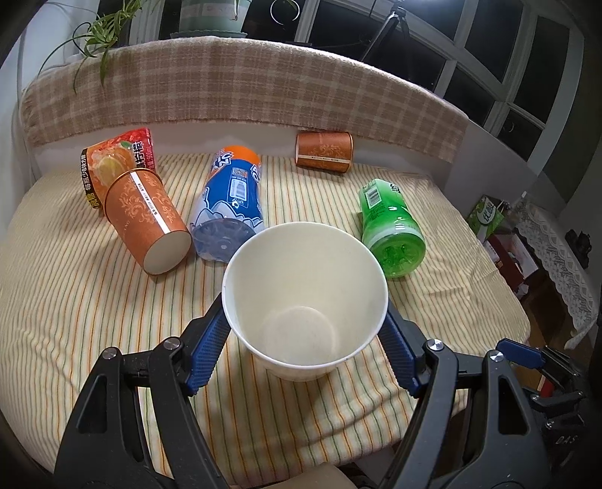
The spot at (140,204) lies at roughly 15.6cm from the camera.
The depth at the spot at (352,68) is 28.1cm.
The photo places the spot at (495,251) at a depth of 53.5cm.
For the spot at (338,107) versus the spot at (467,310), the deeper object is the spot at (338,107).
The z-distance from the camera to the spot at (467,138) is 42.3cm.
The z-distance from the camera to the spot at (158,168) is 29.0cm.
